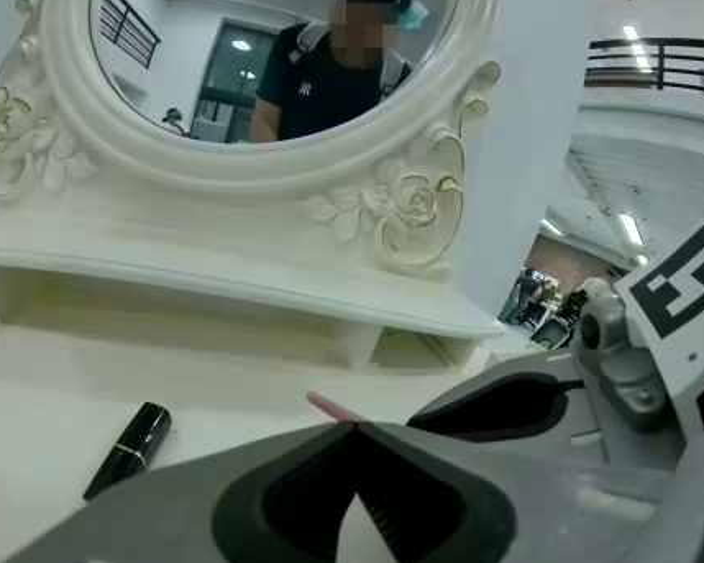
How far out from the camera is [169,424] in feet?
0.412

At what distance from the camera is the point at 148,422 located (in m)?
0.112

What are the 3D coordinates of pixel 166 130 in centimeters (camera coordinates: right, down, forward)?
(-18.1, -15.3, 19.3)

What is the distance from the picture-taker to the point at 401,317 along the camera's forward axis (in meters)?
0.207

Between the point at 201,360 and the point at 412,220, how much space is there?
275 millimetres

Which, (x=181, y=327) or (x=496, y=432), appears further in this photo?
(x=181, y=327)

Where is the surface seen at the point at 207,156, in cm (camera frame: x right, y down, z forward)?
(-13.8, -12.3, 20.9)

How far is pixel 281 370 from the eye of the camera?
0.745ft

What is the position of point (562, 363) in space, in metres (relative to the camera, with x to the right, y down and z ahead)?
(0.121, 0.045, 0.113)

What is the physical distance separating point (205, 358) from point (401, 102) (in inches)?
13.07

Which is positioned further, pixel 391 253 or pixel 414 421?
pixel 391 253

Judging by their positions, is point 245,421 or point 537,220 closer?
point 245,421

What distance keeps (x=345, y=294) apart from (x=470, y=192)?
0.325 meters

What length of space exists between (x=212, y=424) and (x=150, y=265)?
0.123 m

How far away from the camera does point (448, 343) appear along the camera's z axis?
0.333 meters

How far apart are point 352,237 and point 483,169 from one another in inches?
11.08

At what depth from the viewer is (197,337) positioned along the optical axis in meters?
0.226

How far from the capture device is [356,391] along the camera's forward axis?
0.231 metres

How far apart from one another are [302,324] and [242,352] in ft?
0.303

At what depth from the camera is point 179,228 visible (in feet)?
0.771

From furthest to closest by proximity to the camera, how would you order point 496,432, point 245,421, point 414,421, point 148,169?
point 148,169
point 245,421
point 414,421
point 496,432

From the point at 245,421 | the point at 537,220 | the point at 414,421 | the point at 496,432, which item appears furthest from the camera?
the point at 537,220

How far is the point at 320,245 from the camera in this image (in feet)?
0.966
